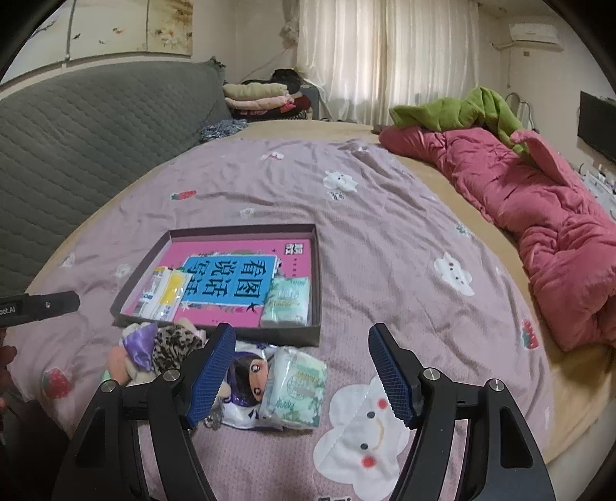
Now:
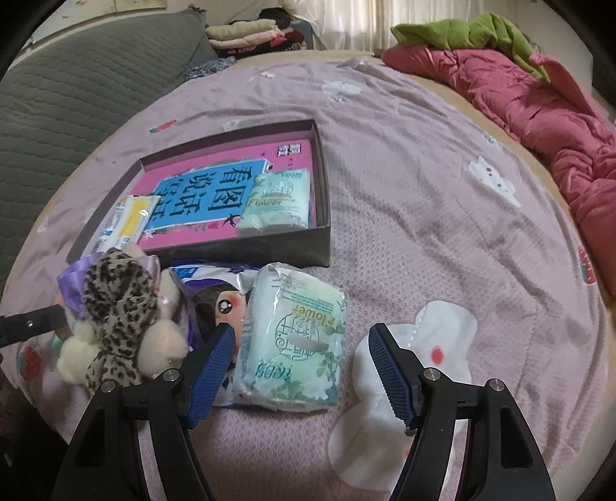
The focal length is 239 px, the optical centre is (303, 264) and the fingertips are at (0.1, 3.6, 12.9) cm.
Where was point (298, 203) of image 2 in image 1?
[301, 306]
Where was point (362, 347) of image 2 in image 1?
[336, 397]
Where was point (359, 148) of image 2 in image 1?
[347, 252]
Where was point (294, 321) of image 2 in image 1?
[297, 379]
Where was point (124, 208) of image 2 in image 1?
[162, 278]
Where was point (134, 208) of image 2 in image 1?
[171, 280]
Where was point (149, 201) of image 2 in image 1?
[183, 277]
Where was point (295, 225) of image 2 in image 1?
[299, 322]
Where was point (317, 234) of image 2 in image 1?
[312, 328]
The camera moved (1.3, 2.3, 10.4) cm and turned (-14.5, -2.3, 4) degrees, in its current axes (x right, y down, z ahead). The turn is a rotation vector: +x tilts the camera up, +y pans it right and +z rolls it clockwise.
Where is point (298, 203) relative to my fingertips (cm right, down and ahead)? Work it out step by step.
Same point in image 1: (301, 306)
Lens distortion: small
Corrected for the turn = (301, 306) rotated by (14.5, 2.3, -4) degrees = (311, 245)
Shift in y = 245 − 203 = 42 px
Pixels from centre = 245 − 264 = -19 px
Depth = (focal length × move down − pixels from centre × move ahead) / shift = (239 × 2.3 − (-19) × 10.4) / 42 = (549.7 − (-197.6)) / 42 = 747.3 / 42 = 17.8 cm
Right of the camera ≈ -0.4 cm
Down from the camera ≈ -4.7 cm
Offset = (right, down, depth) − fingertips = (-0.4, -4.7, 17.8) − (0.1, 3.6, 12.9) = (-0.5, -8.3, 4.9) cm
Between the fingers? no
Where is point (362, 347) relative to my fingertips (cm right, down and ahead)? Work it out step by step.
Same point in image 1: (336, 397)
Lens distortion: too large to triangulate
Depth by eye ≈ 14.0 cm
Right of the camera ≈ 3.7 cm
Down from the camera ≈ 5.2 cm
Offset = (right, down, depth) − fingertips = (3.7, 5.2, 14.0) − (0.1, 3.6, 12.9) = (3.6, 1.6, 1.1) cm
Between the fingers? maybe
